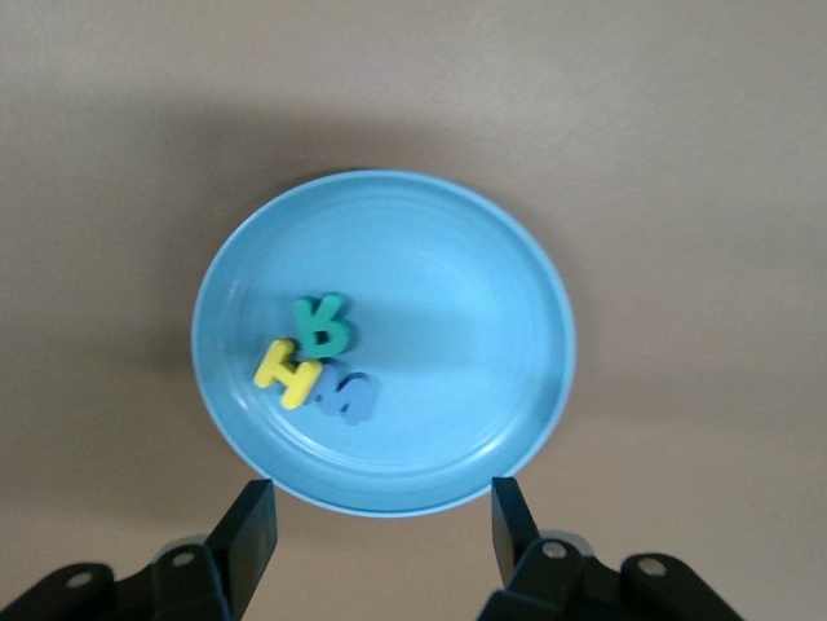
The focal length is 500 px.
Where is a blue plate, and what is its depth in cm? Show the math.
Pixel: (458, 311)
Edge pixels: (193, 344), (574, 344)
Apparent size = 574 - 193 = 381 px
Real size ~ 19.6 cm
Distance from the camera = focal length * real size / apparent size = 500 * 19.6 / 381 = 25.7 cm
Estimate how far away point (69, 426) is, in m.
0.304
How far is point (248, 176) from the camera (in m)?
0.253
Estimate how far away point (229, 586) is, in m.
0.117
